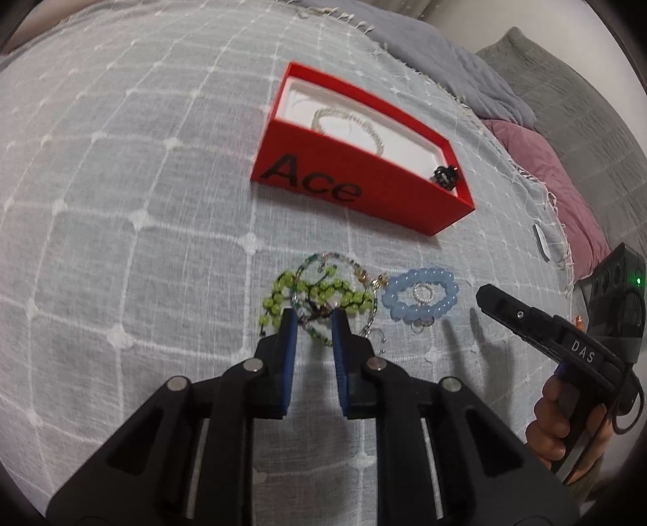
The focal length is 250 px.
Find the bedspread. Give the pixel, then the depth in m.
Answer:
[121,202], 0.122 m

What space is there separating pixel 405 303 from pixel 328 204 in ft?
0.318

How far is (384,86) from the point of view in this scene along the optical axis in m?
0.353

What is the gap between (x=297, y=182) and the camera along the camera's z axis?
6.64 inches

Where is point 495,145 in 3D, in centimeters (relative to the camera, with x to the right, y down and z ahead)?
(54.9, -33.1, 54.7)

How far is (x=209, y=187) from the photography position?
153 millimetres

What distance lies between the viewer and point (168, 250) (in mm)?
127

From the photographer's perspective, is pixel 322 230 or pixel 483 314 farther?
pixel 483 314

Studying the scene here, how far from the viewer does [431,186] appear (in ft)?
0.526

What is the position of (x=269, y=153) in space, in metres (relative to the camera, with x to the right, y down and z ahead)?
(-0.027, -0.063, 0.144)

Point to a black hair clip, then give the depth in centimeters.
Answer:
(445, 176), 19.1 centimeters

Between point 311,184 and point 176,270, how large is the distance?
0.106 metres

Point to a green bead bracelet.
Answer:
(320, 293)

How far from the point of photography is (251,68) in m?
0.227

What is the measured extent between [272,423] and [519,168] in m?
0.849

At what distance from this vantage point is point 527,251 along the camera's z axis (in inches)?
13.87

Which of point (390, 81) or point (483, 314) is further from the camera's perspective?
point (390, 81)

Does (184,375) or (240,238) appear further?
(240,238)

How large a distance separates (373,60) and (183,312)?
1.969ft

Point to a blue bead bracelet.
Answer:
(421, 295)

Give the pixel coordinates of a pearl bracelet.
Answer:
[348,124]

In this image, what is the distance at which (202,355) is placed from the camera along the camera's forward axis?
0.371ft

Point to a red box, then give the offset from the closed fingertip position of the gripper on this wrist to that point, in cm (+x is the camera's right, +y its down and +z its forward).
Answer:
(356, 194), offset (3.2, -7.9, 4.7)
